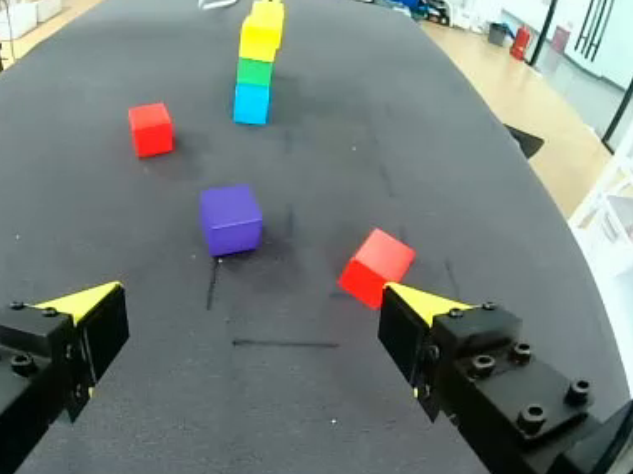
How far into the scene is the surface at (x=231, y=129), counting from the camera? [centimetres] roughly 29.1 cm
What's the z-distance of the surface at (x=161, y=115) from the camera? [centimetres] roughly 23.9 cm
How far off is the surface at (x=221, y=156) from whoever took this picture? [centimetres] roughly 26.7 cm
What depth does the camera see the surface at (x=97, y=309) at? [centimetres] roughly 8.2 cm
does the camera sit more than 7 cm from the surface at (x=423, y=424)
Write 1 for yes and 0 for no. 1
